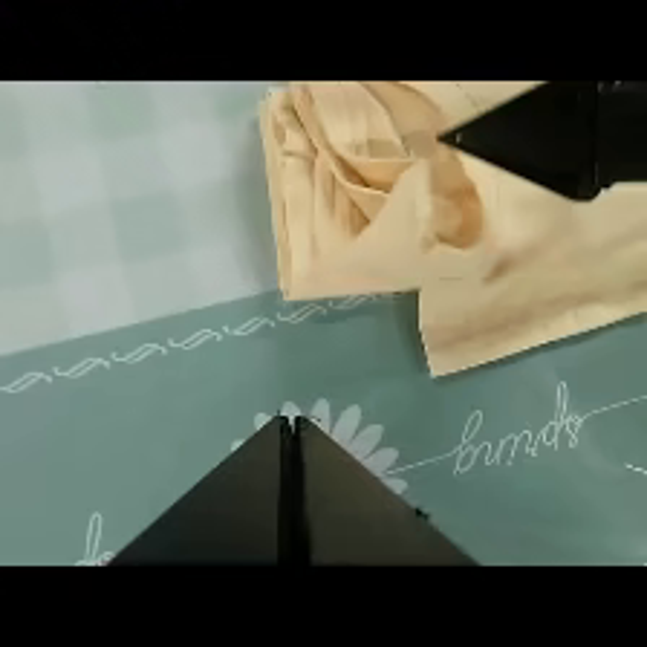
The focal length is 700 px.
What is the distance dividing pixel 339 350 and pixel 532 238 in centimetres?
14.2

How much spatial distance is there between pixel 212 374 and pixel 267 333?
43 mm

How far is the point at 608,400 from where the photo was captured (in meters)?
0.474

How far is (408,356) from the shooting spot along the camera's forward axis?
0.452 metres

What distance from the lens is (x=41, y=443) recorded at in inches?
16.00

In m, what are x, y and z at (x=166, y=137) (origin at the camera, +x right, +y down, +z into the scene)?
(-0.086, -0.125, 0.439)

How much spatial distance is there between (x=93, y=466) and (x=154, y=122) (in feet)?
0.709

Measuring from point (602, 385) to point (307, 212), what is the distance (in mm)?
236

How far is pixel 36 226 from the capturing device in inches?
16.51

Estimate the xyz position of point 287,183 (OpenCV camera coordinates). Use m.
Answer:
(-0.008, -0.092, 0.420)

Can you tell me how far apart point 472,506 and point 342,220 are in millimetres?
202

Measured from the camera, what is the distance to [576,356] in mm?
472

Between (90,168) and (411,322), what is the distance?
22.4 cm

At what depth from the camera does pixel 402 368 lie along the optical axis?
1.477 feet

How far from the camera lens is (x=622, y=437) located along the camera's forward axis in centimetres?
47.3

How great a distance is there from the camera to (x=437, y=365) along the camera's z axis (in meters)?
0.448

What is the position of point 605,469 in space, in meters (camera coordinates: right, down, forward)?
(0.205, 0.091, 0.469)

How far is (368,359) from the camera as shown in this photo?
0.447m
